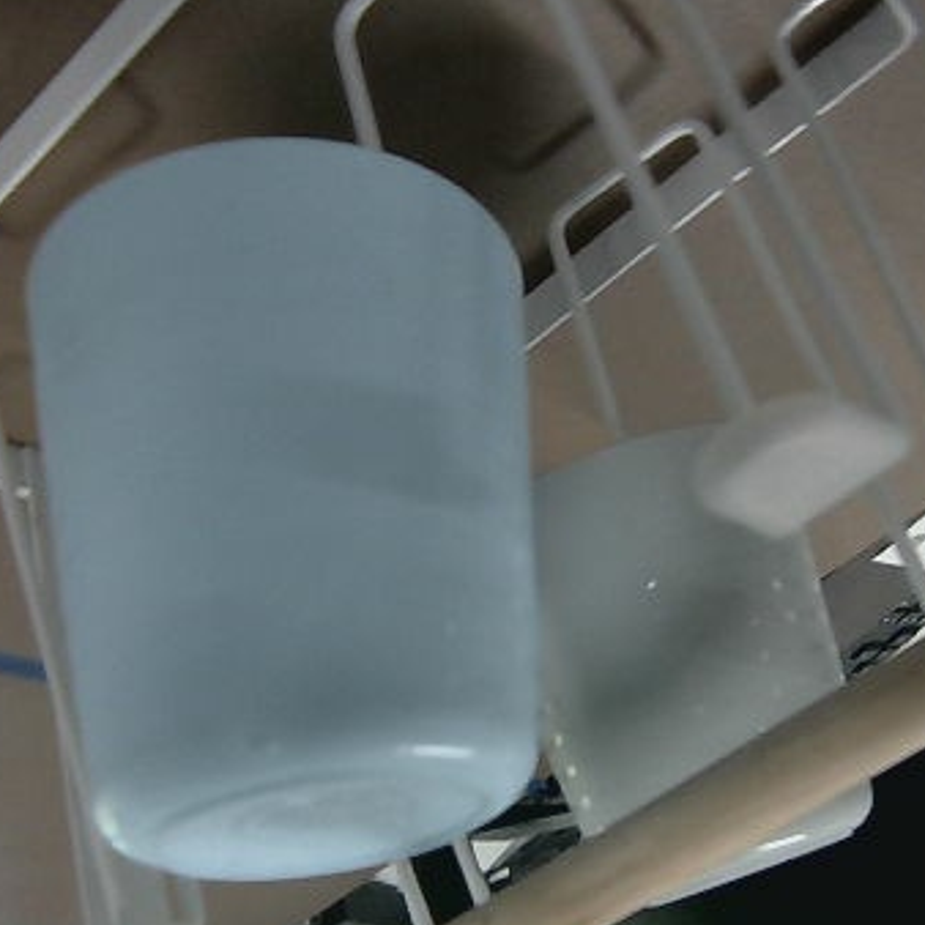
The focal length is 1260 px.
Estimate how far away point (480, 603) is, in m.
0.168
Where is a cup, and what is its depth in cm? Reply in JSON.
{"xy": [277, 337], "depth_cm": 16.2}
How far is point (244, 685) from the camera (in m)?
0.153
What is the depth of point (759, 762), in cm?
18.3
